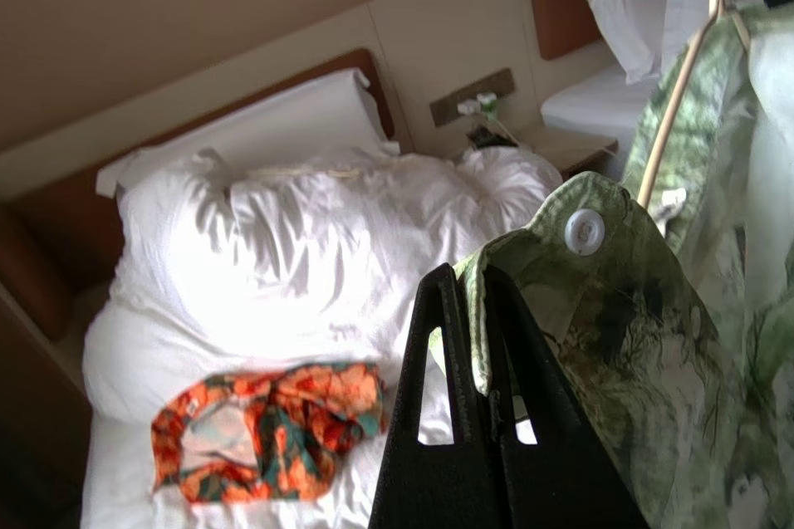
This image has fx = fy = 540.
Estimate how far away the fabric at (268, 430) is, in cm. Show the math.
Physical size ≈ 20.6 cm
Opposite edges: (265, 374), (272, 497)
Size in pixels = √((272 - 265)² + (497 - 374)²) = 123 px
Distance from the camera = focal length × physical size / size in pixels = 540 × 20.6 / 123 = 90.4 cm
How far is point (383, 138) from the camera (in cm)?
163.8
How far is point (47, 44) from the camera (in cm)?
133.7
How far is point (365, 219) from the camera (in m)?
0.949
